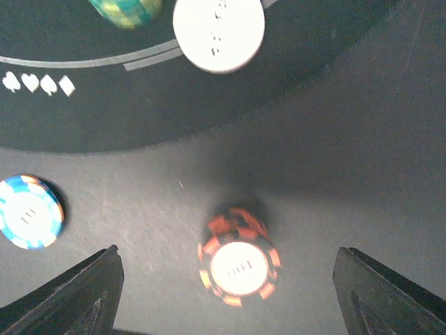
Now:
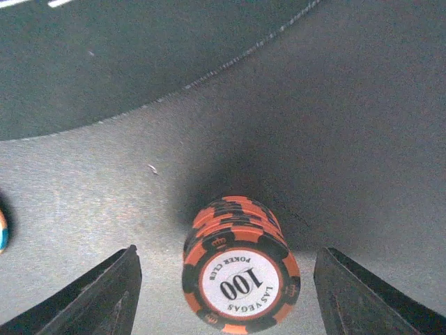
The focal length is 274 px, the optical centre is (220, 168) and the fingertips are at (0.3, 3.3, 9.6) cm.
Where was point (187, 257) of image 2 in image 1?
[205, 248]
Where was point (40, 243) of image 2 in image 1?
[86, 233]
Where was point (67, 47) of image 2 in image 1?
[132, 95]
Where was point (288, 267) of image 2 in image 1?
[273, 258]
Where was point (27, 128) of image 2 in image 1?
[92, 146]
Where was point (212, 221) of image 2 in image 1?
[222, 224]
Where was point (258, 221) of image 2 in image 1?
[254, 225]
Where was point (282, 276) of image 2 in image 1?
[268, 265]
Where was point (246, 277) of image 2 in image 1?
[244, 265]
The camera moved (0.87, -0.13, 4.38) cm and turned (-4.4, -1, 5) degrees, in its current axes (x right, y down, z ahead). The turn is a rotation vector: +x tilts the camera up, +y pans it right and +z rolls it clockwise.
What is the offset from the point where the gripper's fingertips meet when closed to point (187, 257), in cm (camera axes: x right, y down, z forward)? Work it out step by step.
Match in image 1: (205, 248)
Lens distortion: small
Corrected for the turn = (205, 248) rotated by (4.4, 1, -5) degrees = (216, 226)
Parallax in y = 226 - 257 = -31 px
Pixels from centre = 226 - 168 = 58 px
Depth = (focal length × move down - pixels from centre × move ahead) / parallax = (274 × (-0.13) - 58 × 4.38) / (-31) = (-35.62 - 254.04) / (-31) = -289.66 / (-31) = 9.3 cm
Right of the camera = (x - centre x) × depth / focal length = (187 - 220) × 9.3 / 274 = -1.1 cm
Down from the camera = (y - centre y) × depth / focal length = (257 - 168) × 9.3 / 274 = 3.0 cm
Offset = (right, down, depth) - fingertips = (-1.1, 3.0, 9.3) - (0.3, 3.3, 9.6) = (-1.4, -0.3, -0.3) cm
Between the fingers? yes
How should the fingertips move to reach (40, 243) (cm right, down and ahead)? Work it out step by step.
Match in image 1: (86, 233)
Lens distortion: small
Corrected for the turn = (86, 233) rotated by (4.4, 1, -5) degrees = (99, 222)
Parallax in x = 99 - 40 = 59 px
Pixels from centre = 99 - 220 = -121 px
Depth = (focal length × move right - pixels from centre × move ahead) / parallax = (274 × 0.87 - (-121) × 4.38) / 59 = (238.38 - (-529.98)) / 59 = 768.36 / 59 = 13.0 cm
Right of the camera ≈ -8.7 cm
Down from the camera ≈ 3.6 cm
Offset = (right, down, depth) - fingertips = (-8.7, 3.6, 13.0) - (0.3, 3.3, 9.6) = (-9.0, 0.3, 3.4) cm
Between the fingers? no
